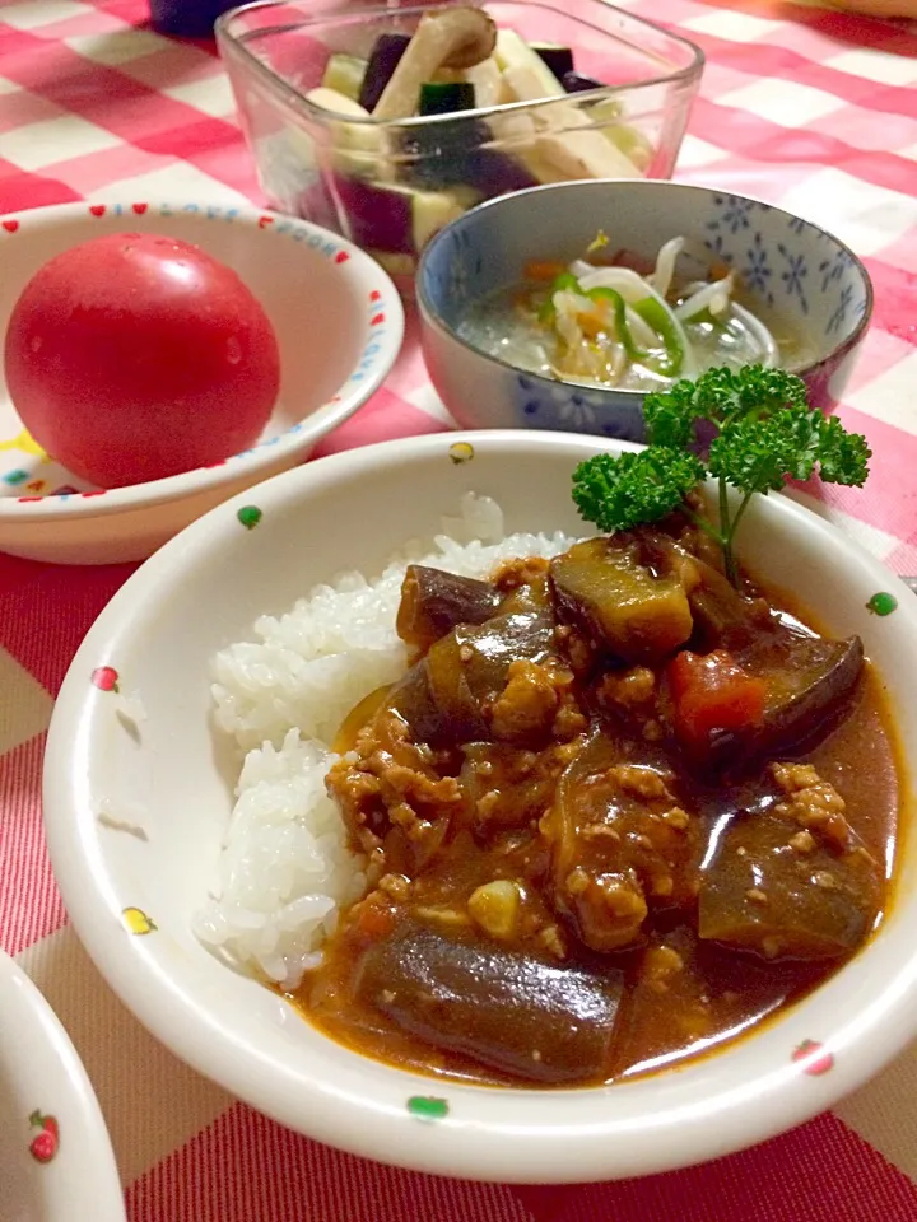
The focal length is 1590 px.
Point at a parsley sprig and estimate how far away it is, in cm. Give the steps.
Location: (734, 452)
Edge pixels: (573, 493), (838, 421)
Apparent size = √((838 - 573)² + (493 - 421)²) = 275 px
Actual size ≈ 5.8 cm
Distance = focal length · actual size / apparent size = 1590 · 5.8 / 275 = 33.5 cm
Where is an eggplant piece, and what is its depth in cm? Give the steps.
Location: (494, 1004)
Edge pixels: (359, 966), (611, 1038)
Apparent size = √((611 - 359)² + (1038 - 966)²) = 262 px
Actual size ≈ 4.8 cm
Distance = focal length · actual size / apparent size = 1590 · 4.8 / 262 = 29.1 cm
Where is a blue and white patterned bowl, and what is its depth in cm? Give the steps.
Location: (636, 227)
Edge pixels: (422, 311), (865, 269)
Apparent size = √((865 - 422)² + (311 - 269)²) = 445 px
Actual size ≈ 12.5 cm
Distance = focal length · actual size / apparent size = 1590 · 12.5 / 445 = 44.7 cm
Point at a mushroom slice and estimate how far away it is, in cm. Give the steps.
Location: (436, 54)
Edge pixels: (373, 115), (483, 12)
Apparent size = √((483 - 373)² + (115 - 12)²) = 151 px
Actual size ≈ 4.7 cm
Distance = focal length · actual size / apparent size = 1590 · 4.7 / 151 = 49.5 cm
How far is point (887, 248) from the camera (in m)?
0.522
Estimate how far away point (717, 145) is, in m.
0.598
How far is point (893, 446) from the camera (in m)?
0.432
